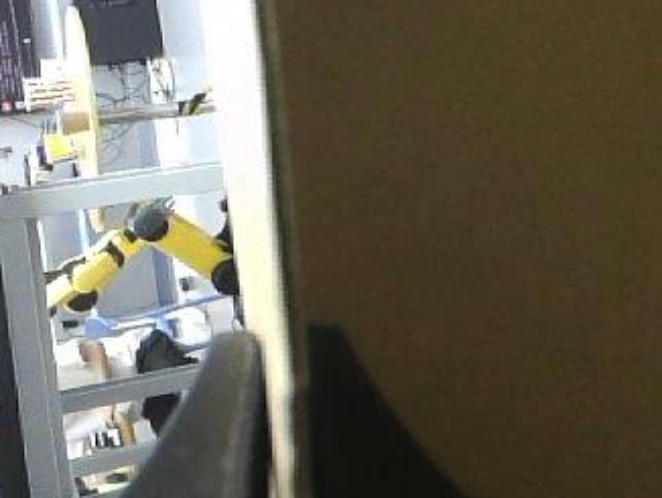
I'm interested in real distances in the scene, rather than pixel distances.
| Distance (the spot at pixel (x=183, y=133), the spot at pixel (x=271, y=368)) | 511.8 centimeters. |
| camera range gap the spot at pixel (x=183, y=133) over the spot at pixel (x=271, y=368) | 502.5 centimeters. |
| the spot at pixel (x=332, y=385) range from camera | 10.2 centimeters. |
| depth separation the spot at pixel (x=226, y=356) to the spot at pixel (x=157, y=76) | 559.8 centimeters. |
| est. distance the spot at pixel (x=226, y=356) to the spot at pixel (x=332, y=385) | 1.3 centimeters. |
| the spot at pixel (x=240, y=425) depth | 9.4 centimeters. |
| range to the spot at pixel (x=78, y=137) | 362.7 centimeters. |
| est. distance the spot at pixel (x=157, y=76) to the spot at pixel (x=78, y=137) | 216.3 centimeters. |
